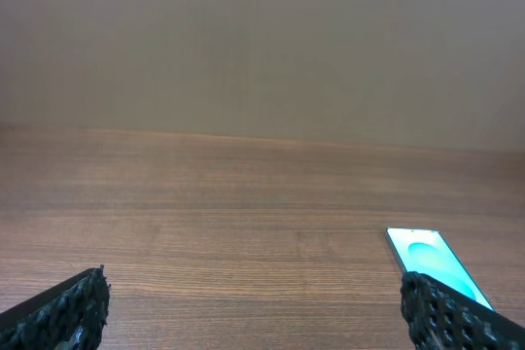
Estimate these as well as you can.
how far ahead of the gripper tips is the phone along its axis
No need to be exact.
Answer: 9 in
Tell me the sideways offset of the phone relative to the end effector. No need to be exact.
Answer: 7 in to the right
